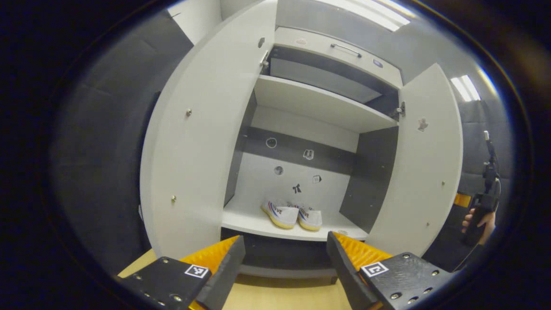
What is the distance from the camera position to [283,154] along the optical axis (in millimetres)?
669

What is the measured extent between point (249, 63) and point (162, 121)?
0.26m

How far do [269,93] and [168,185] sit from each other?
0.47 m

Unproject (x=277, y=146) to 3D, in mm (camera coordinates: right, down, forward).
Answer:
(7, -44, 664)

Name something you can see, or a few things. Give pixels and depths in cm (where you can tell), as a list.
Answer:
- shoe cabinet [313, 103]: 49.7 cm
- wooden floor [275, 308]

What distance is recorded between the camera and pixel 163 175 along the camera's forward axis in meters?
0.11

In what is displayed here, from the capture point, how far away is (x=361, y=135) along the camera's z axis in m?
0.67

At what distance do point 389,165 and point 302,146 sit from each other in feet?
1.26

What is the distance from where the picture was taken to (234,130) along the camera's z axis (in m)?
0.34

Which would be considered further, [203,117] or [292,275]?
[292,275]

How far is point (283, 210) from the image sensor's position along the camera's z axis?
43.1 cm

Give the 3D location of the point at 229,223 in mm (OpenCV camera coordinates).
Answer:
(-138, 225, 388)

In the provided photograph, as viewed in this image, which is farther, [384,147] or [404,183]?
[384,147]

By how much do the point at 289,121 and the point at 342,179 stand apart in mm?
419

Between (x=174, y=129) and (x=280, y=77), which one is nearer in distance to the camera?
(x=174, y=129)

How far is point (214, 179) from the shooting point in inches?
10.91

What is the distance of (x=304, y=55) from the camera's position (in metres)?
0.42

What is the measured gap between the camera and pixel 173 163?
0.13 m
